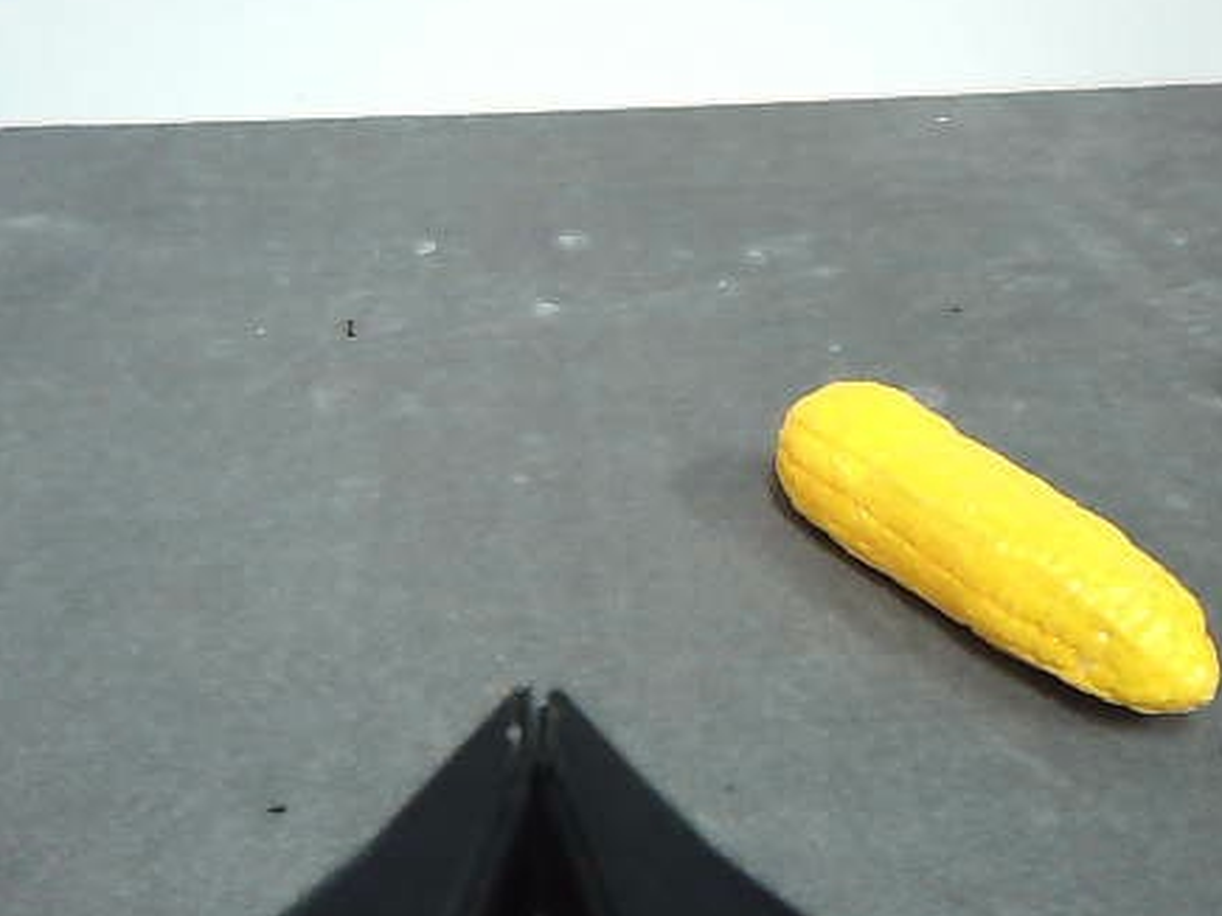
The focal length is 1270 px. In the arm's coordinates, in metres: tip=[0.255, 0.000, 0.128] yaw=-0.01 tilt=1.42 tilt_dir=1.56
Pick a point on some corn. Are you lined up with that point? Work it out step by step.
Corn: pixel (993, 546)
Going straight down, the gripper lands: below the image
Offset right in the image ≈ 0.109 m
Offset up in the image ≈ 0.159 m
Image right, in the arm's axes = (cos(yaw), sin(yaw)) = (cos(-0.01), sin(-0.01)) = (1.000, -0.010)
Image up, in the arm's axes = (-sin(yaw), cos(yaw)) = (0.010, 1.000)
Move = offset right × image right + offset up × image up = 0.109 × (1.000, -0.010) + 0.159 × (0.010, 1.000) = (0.111, 0.158) m
New position = tip + move = (0.255, 0.000) + (0.111, 0.158) = (0.366, 0.158) m
Length of the move = √(0.111² + 0.158²) = 0.193 m
Lined up (within 0.02 m)? 0.193 ≥ 0.02, so no
